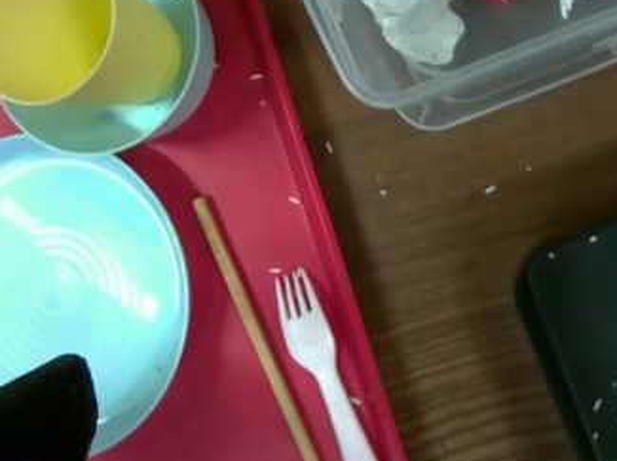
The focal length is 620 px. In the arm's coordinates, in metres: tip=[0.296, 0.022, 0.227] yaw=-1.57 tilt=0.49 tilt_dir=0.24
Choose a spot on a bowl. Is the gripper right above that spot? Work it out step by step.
Bowl: pixel (42, 274)
Spot straight below the gripper: (447, 248)
Error right in the image ~ -0.236 m
Error up in the image ~ -0.019 m
Image right, in the arm's axes = (cos(yaw), sin(yaw)) = (cos(-1.57), sin(-1.57)) = (0.001, -1.000)
Image up, in the arm's axes = (-sin(yaw), cos(yaw)) = (1.000, 0.001)
Move = error right * image right + error up * image up = -0.236 * (0.001, -1.000) + (-0.019) * (1.000, 0.001) = (-0.019, 0.236) m
Target = tip + move = (0.296, 0.022) + (-0.019, 0.236) = (0.277, 0.258) m
Length of the move = sqrt((-0.019)**2 + 0.236**2) = 0.237 m
Lined up (within 0.02 m)? 0.237 >= 0.02, so no
